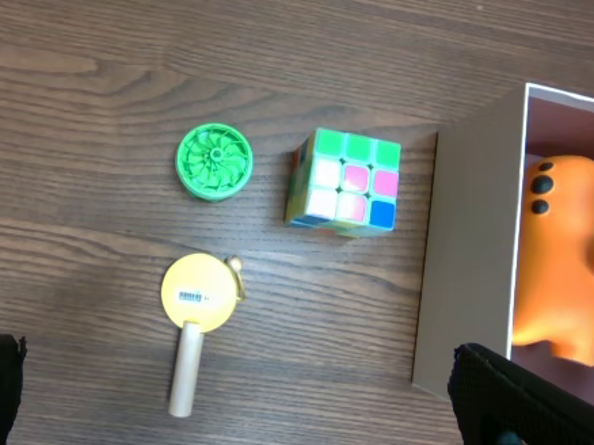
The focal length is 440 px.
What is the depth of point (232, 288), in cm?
28.1
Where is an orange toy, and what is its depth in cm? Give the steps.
Position in the image: (570, 261)
Edges: (572, 360), (587, 158)
Apparent size = sqrt((587 - 572)^2 + (360 - 158)^2) = 203 px
Real size: about 13.0 cm
Depth = focal length * real size / apparent size = 440 * 13.0 / 203 = 28.2 cm
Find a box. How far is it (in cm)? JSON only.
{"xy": [545, 121], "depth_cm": 28.7}
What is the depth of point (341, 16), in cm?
35.0
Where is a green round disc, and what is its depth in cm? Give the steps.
Position in the image: (214, 152)
Edges: (175, 162), (252, 162)
Apparent size = 252 - 175 = 77 px
Real size: about 5.1 cm
Depth = focal length * real size / apparent size = 440 * 5.1 / 77 = 29.1 cm
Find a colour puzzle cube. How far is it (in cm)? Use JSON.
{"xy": [347, 164], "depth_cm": 27.0}
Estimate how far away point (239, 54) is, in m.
0.334
